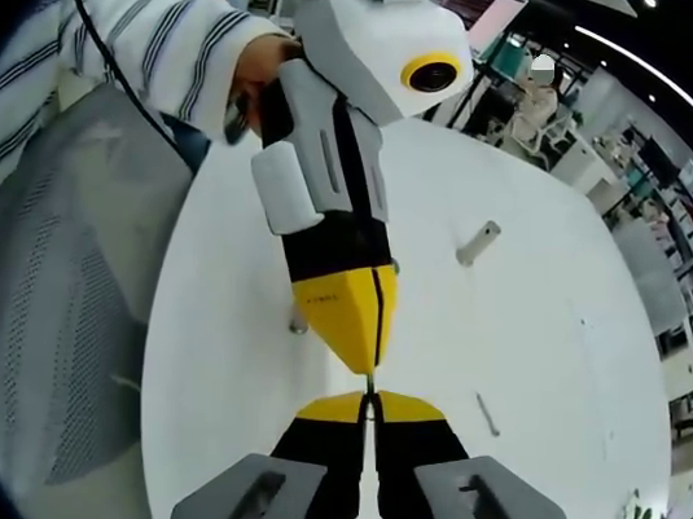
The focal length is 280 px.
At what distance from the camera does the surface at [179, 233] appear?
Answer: approximately 0.240 m
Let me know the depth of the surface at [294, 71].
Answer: approximately 0.082 m
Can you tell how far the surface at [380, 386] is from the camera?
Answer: approximately 0.209 m
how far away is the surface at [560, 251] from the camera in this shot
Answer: approximately 0.414 m
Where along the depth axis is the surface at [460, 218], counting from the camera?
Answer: approximately 0.365 m
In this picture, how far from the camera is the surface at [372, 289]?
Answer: approximately 0.102 m
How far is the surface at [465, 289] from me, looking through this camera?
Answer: approximately 0.292 m
